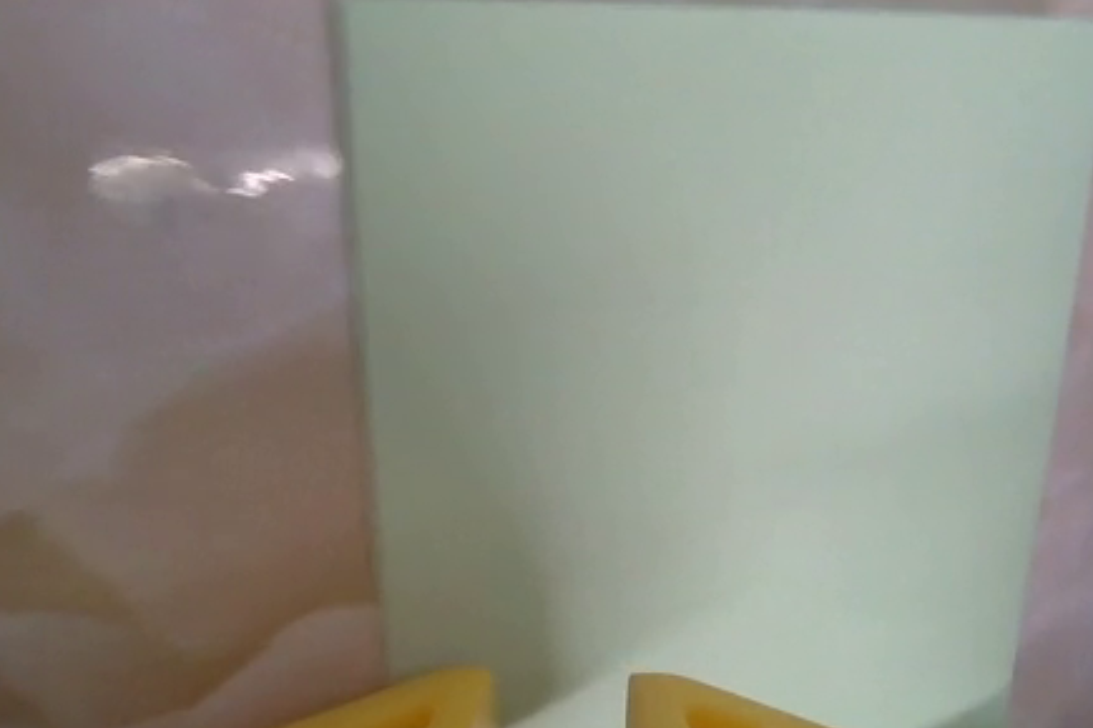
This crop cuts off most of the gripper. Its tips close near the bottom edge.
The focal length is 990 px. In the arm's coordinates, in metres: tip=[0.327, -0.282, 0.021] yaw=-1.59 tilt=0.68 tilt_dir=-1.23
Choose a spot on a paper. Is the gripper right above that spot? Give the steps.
Paper: at (717, 272)
Where the gripper would land: (535, 697)
Error right in the picture ≈ 0.021 m
Error up in the picture ≈ 0.040 m
Picture right, in the arm's axes = (cos(yaw), sin(yaw)) = (cos(-1.59), sin(-1.59)) = (-0.019, -1.000)
Picture up, in the arm's axes = (-sin(yaw), cos(yaw)) = (1.000, -0.019)
Move = error right * picture right + error up * picture up = 0.021 * (-0.019, -1.000) + 0.040 * (1.000, -0.019) = (0.040, -0.022) m
Goal = tip + move = (0.327, -0.282) + (0.040, -0.022) = (0.367, -0.304) m
Length of the move = sqrt(0.040^2 + (-0.022)^2) = 0.046 m
Lined up (within 0.02 m)? 0.046 >= 0.02, so no
